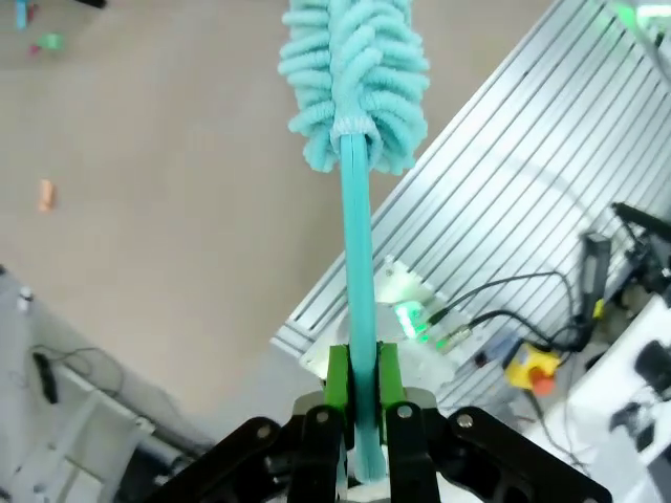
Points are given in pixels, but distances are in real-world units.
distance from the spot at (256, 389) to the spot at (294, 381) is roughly 174mm
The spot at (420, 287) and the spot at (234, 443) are 512mm apart.
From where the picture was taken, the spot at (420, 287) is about 584mm away.
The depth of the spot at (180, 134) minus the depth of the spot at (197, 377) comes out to -121mm.
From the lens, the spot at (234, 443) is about 96mm away.
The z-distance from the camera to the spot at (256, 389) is 1570mm.
